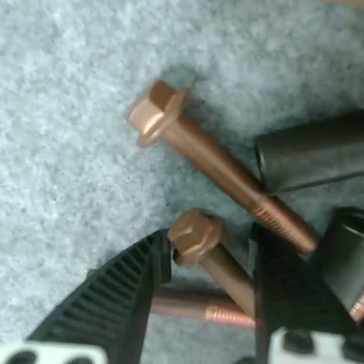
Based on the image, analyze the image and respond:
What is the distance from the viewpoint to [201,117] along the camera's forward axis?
0.329 feet

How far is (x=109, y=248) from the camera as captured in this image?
4.95 inches

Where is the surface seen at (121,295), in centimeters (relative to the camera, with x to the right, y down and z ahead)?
(-1.7, 3.2, 9.5)

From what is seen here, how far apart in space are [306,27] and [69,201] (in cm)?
8.9

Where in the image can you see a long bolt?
(213, 164)

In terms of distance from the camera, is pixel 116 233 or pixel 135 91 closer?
pixel 135 91

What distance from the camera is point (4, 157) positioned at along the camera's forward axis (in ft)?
0.36

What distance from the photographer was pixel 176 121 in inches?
3.53

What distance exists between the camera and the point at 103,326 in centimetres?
8.5

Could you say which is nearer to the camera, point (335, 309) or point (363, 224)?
point (335, 309)

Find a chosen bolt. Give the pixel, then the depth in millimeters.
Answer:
(194, 234), 108 millimeters

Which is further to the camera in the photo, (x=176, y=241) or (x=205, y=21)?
(x=176, y=241)

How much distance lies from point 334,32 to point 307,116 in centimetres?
2.3

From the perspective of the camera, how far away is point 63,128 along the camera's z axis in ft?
0.34

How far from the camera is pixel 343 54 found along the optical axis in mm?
90

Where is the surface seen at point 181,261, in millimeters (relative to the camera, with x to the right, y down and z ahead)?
(0, 26, 112)

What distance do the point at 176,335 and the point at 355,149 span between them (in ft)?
0.35

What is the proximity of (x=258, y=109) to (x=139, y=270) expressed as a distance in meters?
0.06

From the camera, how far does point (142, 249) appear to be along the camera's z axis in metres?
0.11
